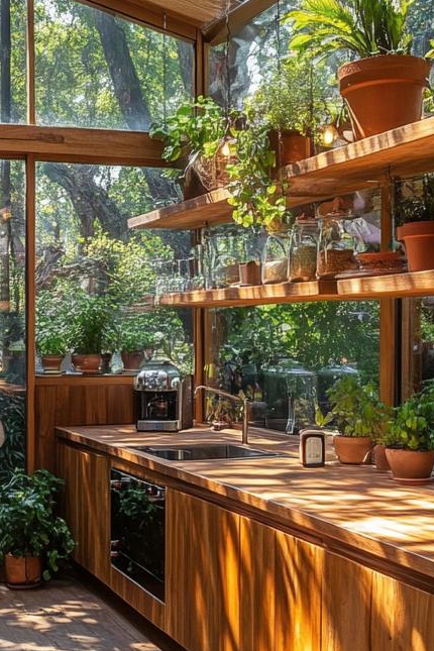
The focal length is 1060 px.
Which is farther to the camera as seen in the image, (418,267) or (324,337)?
(324,337)

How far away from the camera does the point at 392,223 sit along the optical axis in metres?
3.92

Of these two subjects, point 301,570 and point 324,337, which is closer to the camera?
point 301,570

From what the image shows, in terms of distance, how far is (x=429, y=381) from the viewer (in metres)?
3.86

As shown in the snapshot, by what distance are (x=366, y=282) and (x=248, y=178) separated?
0.94 meters

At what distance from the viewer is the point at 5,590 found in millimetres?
5568

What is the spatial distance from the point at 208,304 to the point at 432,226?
209cm

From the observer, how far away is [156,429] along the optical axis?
548 cm

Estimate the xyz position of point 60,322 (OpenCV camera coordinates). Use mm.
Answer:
(-889, -19, 5964)

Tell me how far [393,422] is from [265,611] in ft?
2.55

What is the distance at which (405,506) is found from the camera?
3164 mm

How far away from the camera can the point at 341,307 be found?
4534 millimetres

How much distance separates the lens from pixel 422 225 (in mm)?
3194

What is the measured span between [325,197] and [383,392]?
2.97ft

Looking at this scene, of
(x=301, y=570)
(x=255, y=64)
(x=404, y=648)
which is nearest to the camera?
(x=404, y=648)

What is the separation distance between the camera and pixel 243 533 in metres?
3.59

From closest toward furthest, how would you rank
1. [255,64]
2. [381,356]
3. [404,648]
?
[404,648], [381,356], [255,64]

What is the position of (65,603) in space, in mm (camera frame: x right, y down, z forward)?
(-756, 1369, 5339)

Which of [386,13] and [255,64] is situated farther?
[255,64]

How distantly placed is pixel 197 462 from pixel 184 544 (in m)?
0.40

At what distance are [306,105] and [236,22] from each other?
1.80 meters

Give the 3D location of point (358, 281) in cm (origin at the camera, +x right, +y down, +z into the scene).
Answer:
(47, -15, 353)

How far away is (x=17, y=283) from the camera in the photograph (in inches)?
230
